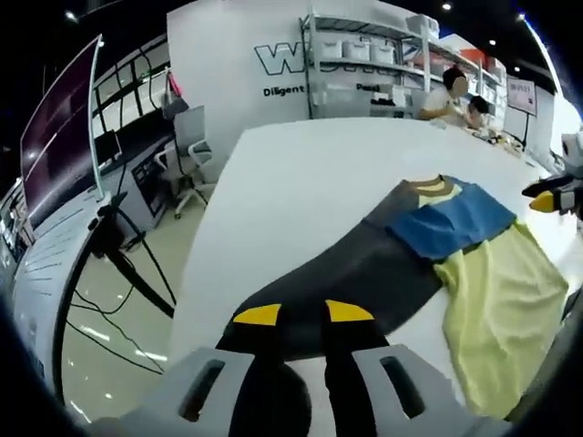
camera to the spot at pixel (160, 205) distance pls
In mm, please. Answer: 1711
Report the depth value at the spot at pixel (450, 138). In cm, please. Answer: 64.3
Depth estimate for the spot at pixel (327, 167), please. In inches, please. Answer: 16.5
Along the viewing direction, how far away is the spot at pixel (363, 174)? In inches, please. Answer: 15.0
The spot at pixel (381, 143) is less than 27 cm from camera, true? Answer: no
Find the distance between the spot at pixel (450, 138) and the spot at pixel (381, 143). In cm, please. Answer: 49.2
